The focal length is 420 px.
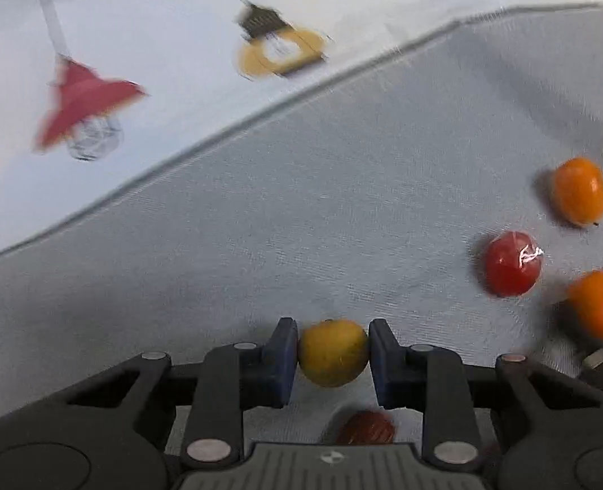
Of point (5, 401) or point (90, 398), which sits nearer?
point (90, 398)

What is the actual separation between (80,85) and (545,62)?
1.087ft

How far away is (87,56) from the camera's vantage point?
9.15 inches

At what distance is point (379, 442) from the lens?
0.159 meters

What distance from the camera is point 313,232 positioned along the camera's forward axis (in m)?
0.210

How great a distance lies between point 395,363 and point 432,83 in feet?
0.677

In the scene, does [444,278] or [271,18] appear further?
[271,18]

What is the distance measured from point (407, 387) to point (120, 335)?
0.483 feet

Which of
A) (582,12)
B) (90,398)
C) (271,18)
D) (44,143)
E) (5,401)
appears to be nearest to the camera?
(90,398)

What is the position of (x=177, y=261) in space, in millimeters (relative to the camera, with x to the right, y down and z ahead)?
(-62, 8, 204)

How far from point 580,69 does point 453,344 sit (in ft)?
0.815

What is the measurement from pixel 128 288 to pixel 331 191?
4.57 inches

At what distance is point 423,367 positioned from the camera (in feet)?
0.327

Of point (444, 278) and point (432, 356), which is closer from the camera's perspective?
point (432, 356)

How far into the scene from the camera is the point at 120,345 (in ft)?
0.611

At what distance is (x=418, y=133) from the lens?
0.233 m

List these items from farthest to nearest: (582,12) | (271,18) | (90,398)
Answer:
(582,12) → (271,18) → (90,398)

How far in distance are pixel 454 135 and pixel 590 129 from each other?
10.9cm

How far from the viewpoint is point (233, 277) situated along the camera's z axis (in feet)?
0.659

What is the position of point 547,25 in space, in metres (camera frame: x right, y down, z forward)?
(0.208, -0.189, 0.278)

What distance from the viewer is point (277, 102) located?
0.801 feet

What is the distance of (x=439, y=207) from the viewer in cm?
21.5

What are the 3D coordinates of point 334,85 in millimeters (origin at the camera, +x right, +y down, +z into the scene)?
(19, -99, 248)
